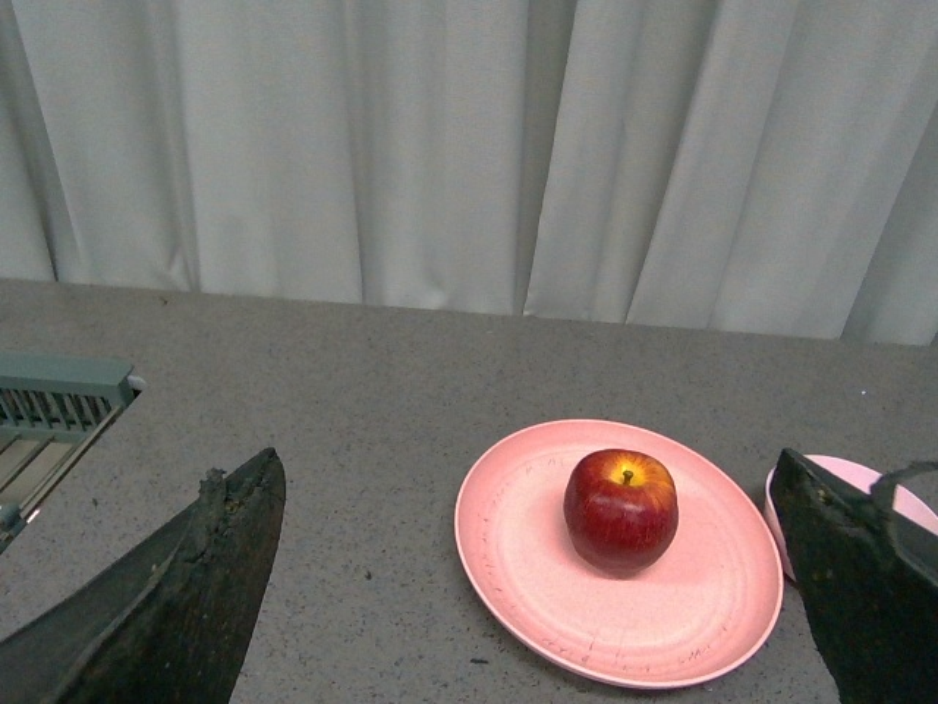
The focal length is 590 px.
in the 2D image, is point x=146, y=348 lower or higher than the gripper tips Higher.
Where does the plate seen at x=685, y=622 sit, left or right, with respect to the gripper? Right.
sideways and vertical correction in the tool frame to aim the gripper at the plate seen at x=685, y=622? 5in right and 11in down.
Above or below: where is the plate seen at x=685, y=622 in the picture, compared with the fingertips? Below.
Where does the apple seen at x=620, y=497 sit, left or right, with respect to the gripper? Right.
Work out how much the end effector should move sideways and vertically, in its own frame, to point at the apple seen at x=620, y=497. 4in right and 8in down.
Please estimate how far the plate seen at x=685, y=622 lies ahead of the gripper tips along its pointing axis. 7in.
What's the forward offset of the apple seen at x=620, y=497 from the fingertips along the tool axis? 8in.
